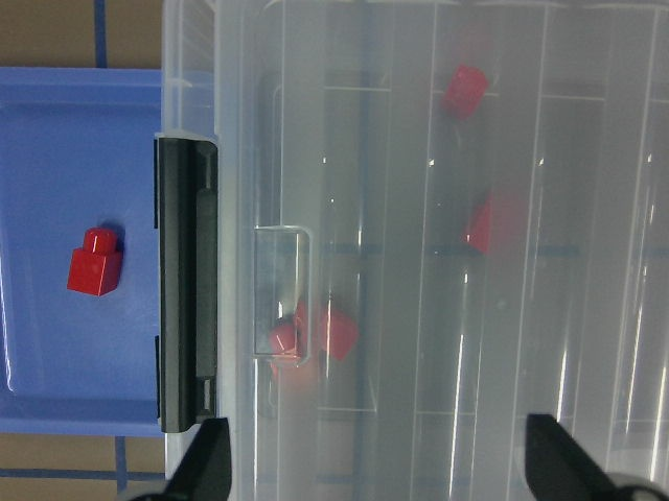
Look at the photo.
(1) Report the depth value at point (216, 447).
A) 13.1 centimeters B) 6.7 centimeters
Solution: A)
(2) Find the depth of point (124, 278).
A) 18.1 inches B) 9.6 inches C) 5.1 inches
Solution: A)
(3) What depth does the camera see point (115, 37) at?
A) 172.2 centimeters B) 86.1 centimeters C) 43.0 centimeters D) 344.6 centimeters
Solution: C)
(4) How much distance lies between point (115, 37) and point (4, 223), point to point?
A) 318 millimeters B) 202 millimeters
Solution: B)
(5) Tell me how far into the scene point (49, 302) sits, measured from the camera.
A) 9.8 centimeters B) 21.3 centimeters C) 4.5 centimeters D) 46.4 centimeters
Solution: D)
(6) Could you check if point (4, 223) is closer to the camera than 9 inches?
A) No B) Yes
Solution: A)
